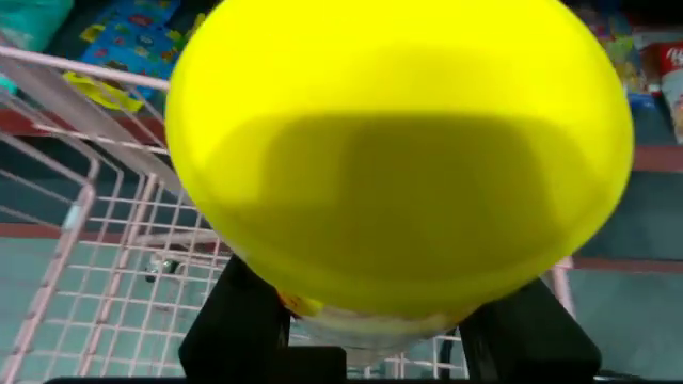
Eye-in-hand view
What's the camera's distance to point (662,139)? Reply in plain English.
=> About 495 mm from the camera.
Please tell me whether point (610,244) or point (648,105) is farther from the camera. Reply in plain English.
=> Point (610,244) is farther.
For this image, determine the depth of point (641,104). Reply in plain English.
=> Maybe 489 mm.
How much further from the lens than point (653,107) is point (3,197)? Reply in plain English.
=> 347 mm farther.
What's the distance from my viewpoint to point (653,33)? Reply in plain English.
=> It's roughly 567 mm from the lens.
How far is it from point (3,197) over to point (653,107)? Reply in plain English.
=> Straight line: 1342 mm.
